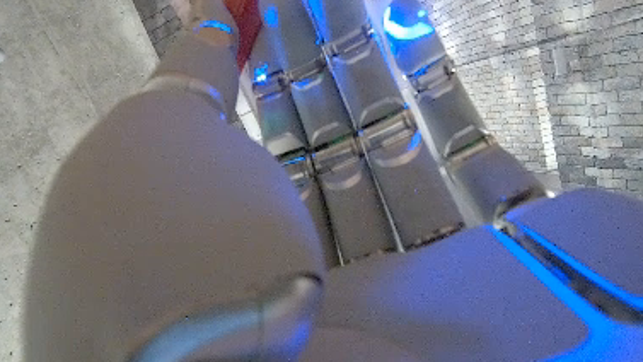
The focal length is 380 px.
depth reading for point column 493, row 41: 571 mm
nearer the camera, point column 123, row 43 or point column 446, row 31: point column 446, row 31
point column 493, row 41 → point column 26, row 128 length: 806 mm
measured depth of point column 55, row 19: 691 mm
further back: point column 585, row 60 or point column 26, row 128: point column 26, row 128
line length point column 446, row 31 to point column 123, row 43: 670 mm
depth of point column 507, row 115: 622 mm
